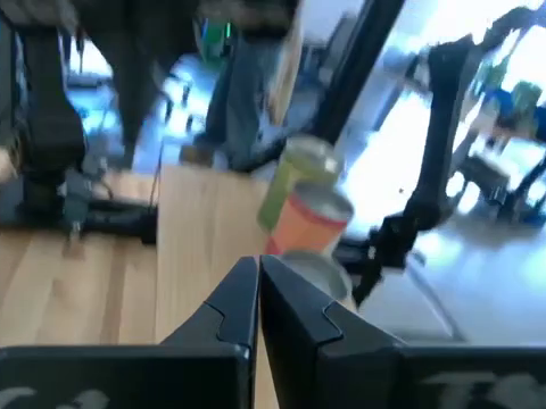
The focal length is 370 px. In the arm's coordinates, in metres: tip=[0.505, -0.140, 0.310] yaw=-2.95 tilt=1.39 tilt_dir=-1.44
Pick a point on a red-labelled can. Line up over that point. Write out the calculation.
Red-labelled can: at (316, 214)
Where the gripper would land: below the image
Error right in the image ≈ 0.095 m
Error up in the image ≈ 0.184 m
Image right, in the arm's axes = (cos(yaw), sin(yaw)) = (cos(-2.95), sin(-2.95)) = (-0.982, -0.190)
Image up, in the arm's axes = (-sin(yaw), cos(yaw)) = (0.190, -0.982)
Move = error right · image right + error up · image up = 0.095 · (-0.982, -0.190) + 0.184 · (0.190, -0.982) = (-0.058, -0.199) m
Target = tip + move = (0.505, -0.140) + (-0.058, -0.199) = (0.447, -0.339) m
Distance to move = √((-0.058)² + (-0.199)²) = 0.207 m
Lined up to begin with (within 0.02 m)? 0.207 ≥ 0.02, so no
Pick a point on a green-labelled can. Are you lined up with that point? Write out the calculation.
Green-labelled can: at (308, 163)
Where the gripper would land: below the image
Error right in the image ≈ 0.094 m
Error up in the image ≈ 0.253 m
Image right, in the arm's axes = (cos(yaw), sin(yaw)) = (cos(-2.95), sin(-2.95)) = (-0.982, -0.190)
Image up, in the arm's axes = (-sin(yaw), cos(yaw)) = (0.190, -0.982)
Move = error right · image right + error up · image up = 0.094 · (-0.982, -0.190) + 0.253 · (0.190, -0.982) = (-0.044, -0.266) m
Target = tip + move = (0.505, -0.140) + (-0.044, -0.266) = (0.461, -0.406) m
Distance to move = √((-0.044)² + (-0.266)²) = 0.270 m
Lined up (within 0.02 m)? 0.270 ≥ 0.02, so no
